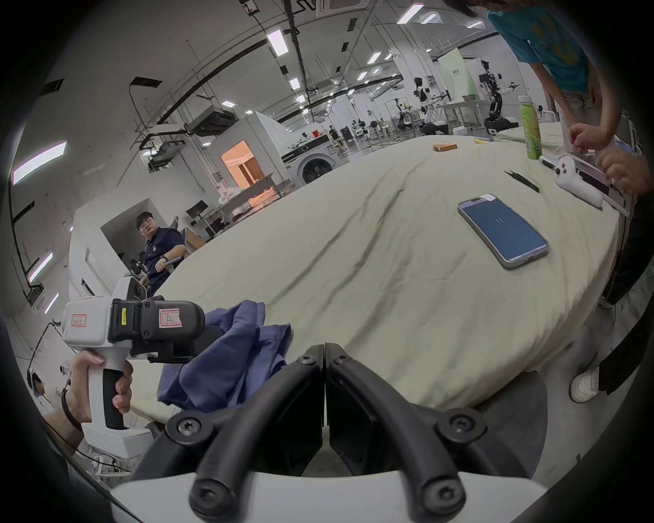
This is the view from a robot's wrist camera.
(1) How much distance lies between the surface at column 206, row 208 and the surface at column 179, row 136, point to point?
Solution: Roughly 2.82 meters.
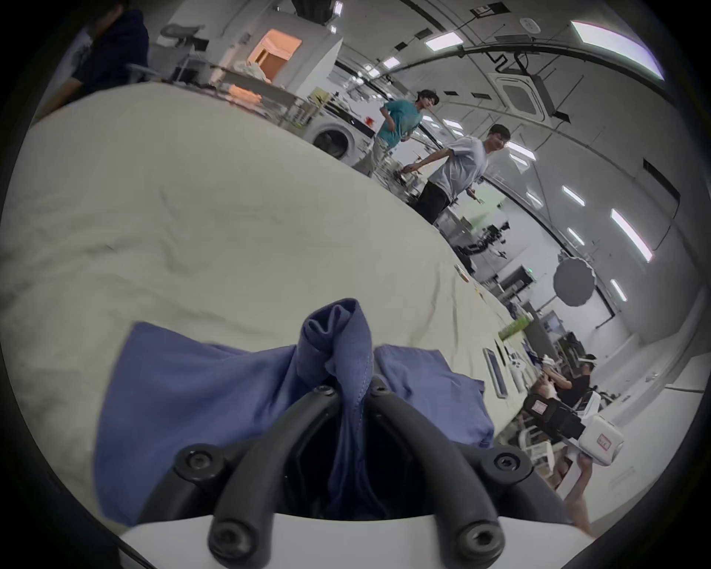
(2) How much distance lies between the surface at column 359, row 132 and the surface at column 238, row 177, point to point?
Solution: Roughly 1.87 meters.
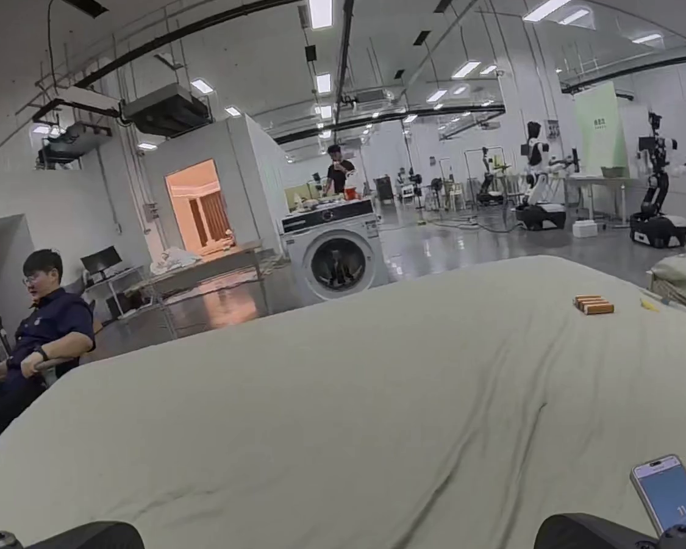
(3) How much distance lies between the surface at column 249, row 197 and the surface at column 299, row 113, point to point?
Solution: Roughly 3.27 meters.
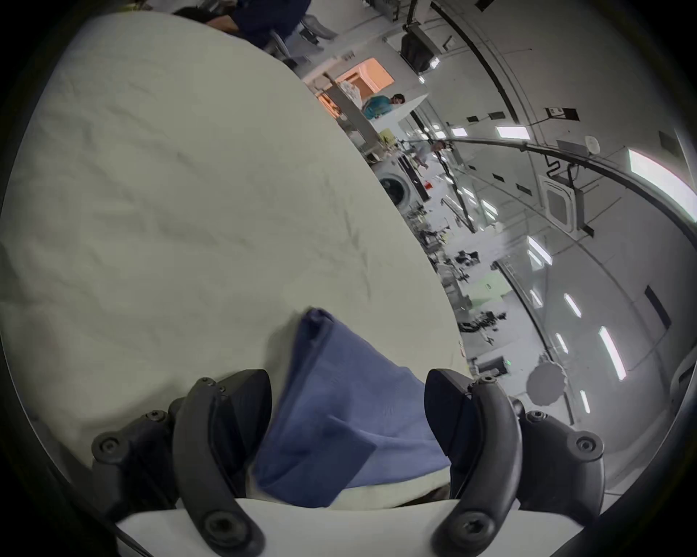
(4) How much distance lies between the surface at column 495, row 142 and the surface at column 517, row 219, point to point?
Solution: Roughly 3.29 meters.
